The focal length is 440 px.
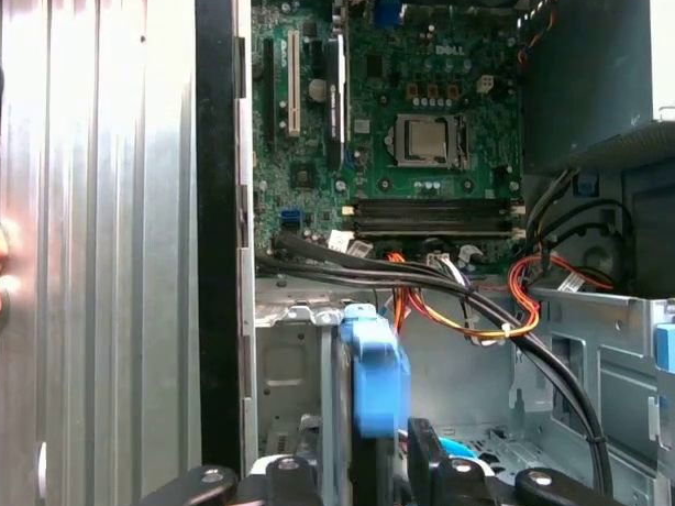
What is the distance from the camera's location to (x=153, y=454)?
1.227ft

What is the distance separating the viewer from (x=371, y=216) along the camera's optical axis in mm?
369

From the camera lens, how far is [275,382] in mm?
381

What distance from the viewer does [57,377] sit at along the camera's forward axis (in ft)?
1.21

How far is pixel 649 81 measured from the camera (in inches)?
10.02

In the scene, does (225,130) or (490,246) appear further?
(490,246)

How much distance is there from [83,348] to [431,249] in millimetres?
310

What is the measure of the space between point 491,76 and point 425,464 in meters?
0.35

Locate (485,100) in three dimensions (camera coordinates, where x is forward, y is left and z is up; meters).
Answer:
(0.390, -0.133, 0.137)

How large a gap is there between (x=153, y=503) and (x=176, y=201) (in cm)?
32.3

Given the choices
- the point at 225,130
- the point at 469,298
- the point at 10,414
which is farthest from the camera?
the point at 10,414

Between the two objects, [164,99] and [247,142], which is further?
[164,99]

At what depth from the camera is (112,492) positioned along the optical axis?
1.216 feet

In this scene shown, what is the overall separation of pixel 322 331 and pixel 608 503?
15.9cm

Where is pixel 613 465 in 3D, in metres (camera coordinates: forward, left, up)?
(0.271, -0.177, -0.136)

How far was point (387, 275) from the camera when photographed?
0.31 meters

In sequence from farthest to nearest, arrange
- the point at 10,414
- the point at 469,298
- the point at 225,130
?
the point at 10,414, the point at 469,298, the point at 225,130

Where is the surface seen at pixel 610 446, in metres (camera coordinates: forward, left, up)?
(0.277, -0.179, -0.126)

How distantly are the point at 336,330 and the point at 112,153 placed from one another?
0.28 m

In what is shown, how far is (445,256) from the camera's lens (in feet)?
1.18

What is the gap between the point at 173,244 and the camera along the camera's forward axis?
382 millimetres

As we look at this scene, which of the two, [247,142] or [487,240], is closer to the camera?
[247,142]

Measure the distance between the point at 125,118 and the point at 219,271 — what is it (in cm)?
25.0
